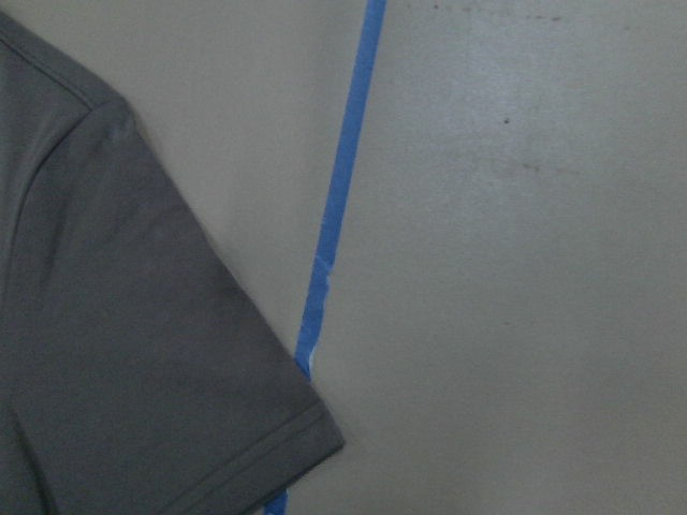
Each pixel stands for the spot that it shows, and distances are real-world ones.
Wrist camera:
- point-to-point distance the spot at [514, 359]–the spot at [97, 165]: 23.4 centimeters
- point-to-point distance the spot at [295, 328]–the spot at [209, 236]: 6.5 centimeters
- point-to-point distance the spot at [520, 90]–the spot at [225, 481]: 23.6 centimeters
